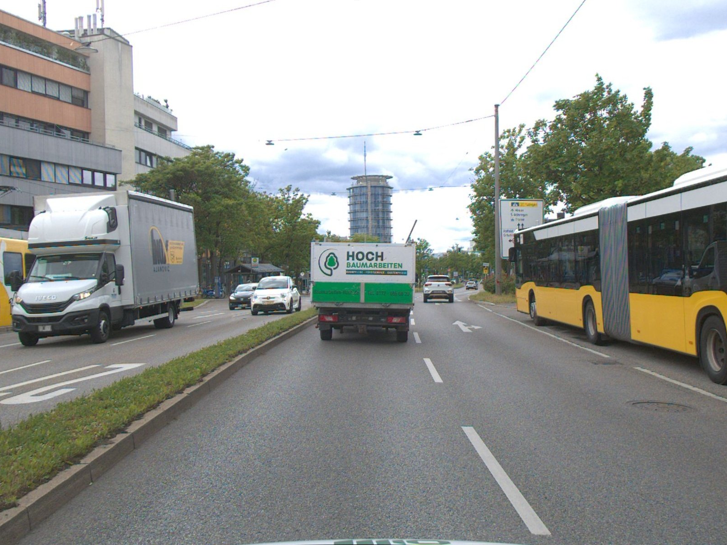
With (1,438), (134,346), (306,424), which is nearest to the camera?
(1,438)

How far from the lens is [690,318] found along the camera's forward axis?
1145 cm

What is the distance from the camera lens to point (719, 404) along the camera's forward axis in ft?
29.2

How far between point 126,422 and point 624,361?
9.60 metres

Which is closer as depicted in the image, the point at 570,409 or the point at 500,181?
the point at 570,409

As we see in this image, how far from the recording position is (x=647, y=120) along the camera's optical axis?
82.8ft

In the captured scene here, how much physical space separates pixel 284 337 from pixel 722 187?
9099mm

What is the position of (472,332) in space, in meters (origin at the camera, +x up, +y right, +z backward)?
(-1.51, 2.87, -19.32)

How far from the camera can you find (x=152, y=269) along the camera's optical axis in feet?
67.1

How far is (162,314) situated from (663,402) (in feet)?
55.3

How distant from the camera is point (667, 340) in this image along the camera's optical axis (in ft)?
40.7

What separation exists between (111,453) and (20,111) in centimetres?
6504

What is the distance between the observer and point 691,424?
7.81 m

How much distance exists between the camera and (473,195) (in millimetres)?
46317

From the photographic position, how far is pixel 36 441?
18.6 feet

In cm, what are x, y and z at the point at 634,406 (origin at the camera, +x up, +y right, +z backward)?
(-150, 317, -864)

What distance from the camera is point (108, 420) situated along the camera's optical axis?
653 cm

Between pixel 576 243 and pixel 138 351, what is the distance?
12191 millimetres

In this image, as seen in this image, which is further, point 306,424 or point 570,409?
point 570,409

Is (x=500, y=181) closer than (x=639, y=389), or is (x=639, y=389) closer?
(x=639, y=389)

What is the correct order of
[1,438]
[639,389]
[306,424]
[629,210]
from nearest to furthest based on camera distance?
[1,438]
[306,424]
[639,389]
[629,210]

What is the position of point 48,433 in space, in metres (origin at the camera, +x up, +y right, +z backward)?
(-1.25, -2.57, -5.96)

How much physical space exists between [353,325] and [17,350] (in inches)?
311
